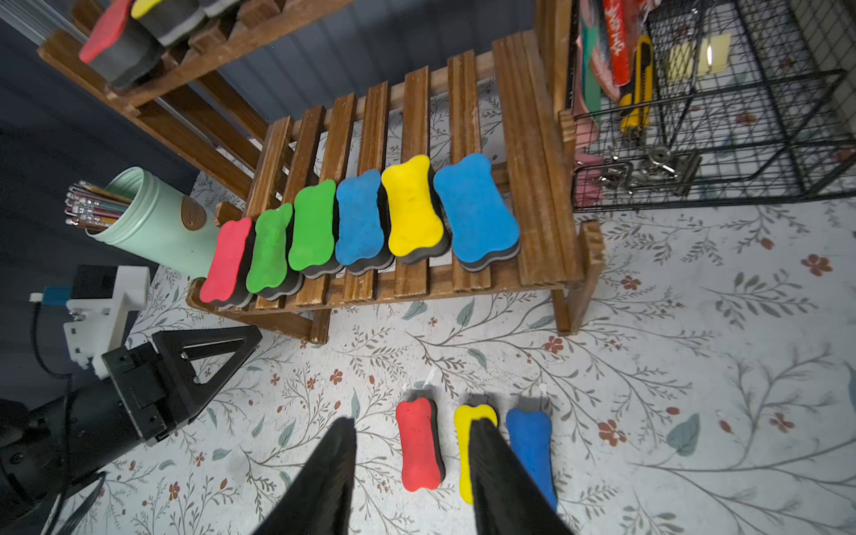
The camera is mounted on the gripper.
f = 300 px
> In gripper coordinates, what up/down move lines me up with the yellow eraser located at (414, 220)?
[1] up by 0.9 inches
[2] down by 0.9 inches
[1] up by 0.9 inches
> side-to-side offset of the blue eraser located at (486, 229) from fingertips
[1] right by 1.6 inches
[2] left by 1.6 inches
[1] right by 1.6 inches
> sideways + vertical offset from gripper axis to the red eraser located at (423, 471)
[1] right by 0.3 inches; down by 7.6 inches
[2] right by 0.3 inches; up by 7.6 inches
[1] right by 0.3 inches; down by 7.6 inches
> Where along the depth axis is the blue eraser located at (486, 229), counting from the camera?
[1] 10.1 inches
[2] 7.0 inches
[2] 7.0 inches
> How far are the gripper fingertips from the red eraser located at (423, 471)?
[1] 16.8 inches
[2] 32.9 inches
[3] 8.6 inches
[3] 8.6 inches
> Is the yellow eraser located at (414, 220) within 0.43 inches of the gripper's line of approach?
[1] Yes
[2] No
[2] No
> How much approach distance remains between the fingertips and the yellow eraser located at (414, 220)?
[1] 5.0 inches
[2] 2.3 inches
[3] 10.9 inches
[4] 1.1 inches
[1] 5.0 inches
